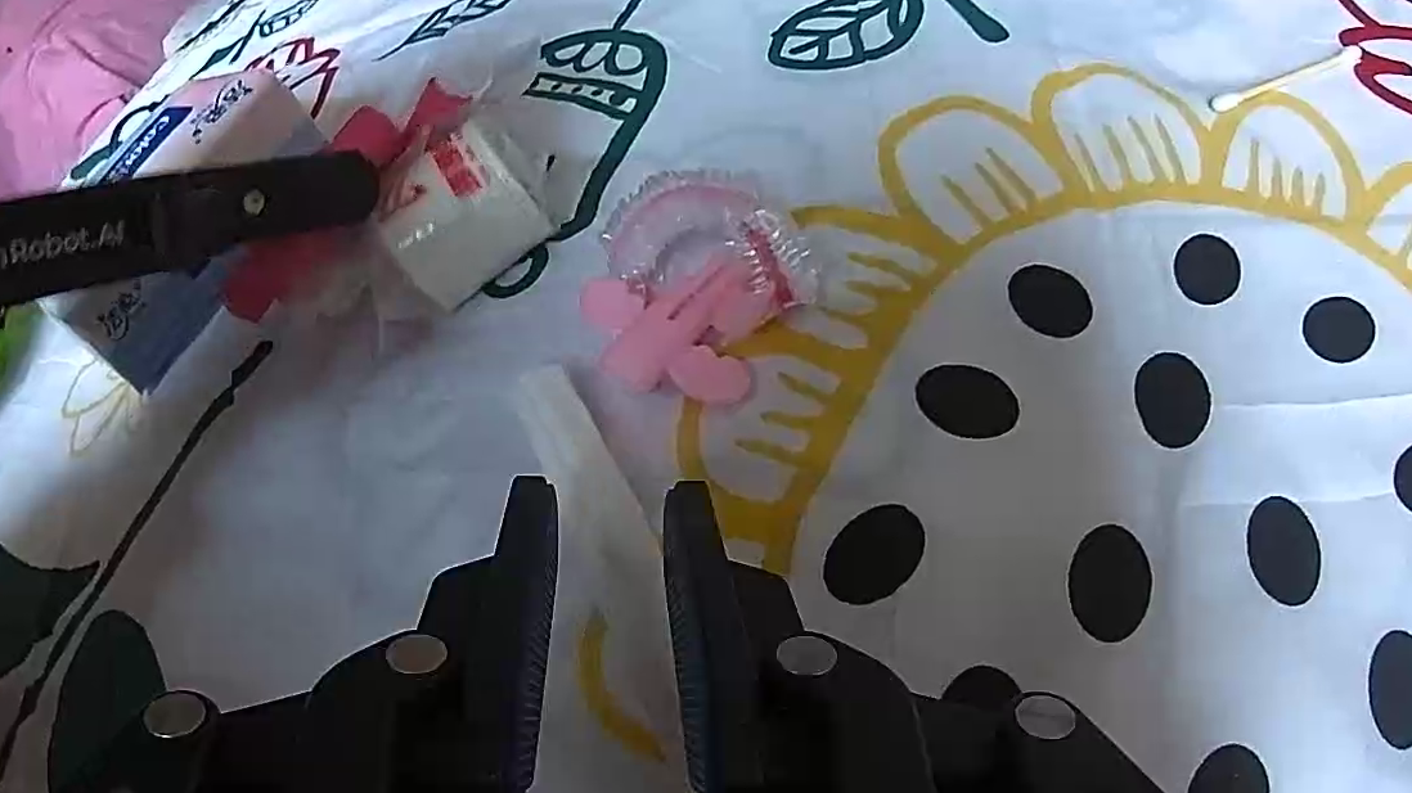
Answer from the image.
does moving the pink cover at (76,26) to the white roll mean bringing it closer to the camera or farther from the camera?
Options: farther | closer
Answer:
closer
Regarding the picture, is the pink cover at (76,26) down or up from the white roll?
Options: down | up
Answer:
up
In the frame, is the white roll to the right or to the left of the pink cover at (76,26)?
Options: left | right
Answer:
right
